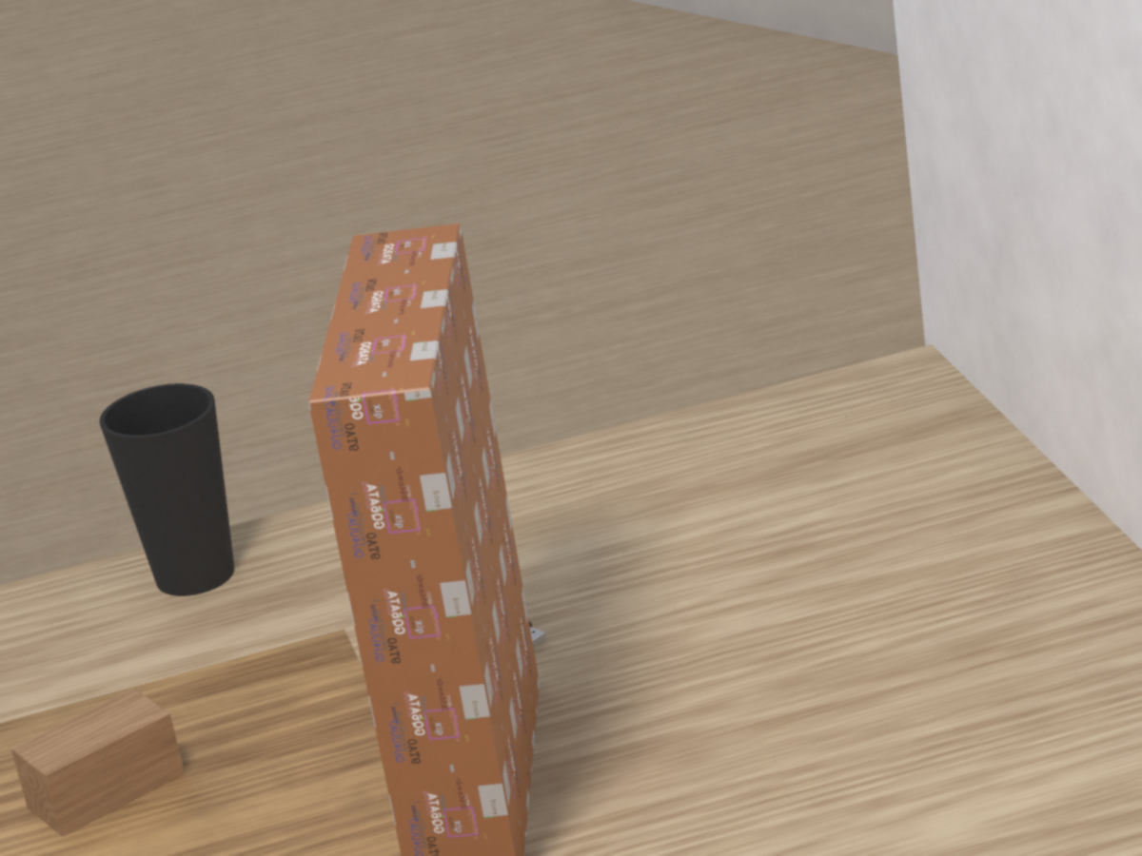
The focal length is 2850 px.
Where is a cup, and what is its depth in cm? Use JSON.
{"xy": [173, 483], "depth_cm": 163.0}
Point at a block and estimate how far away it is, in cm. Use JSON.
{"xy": [98, 761], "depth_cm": 146.2}
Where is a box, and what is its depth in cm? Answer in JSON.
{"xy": [428, 544], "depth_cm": 128.2}
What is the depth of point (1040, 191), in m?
1.58
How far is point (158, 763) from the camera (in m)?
1.49
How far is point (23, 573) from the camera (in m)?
3.37
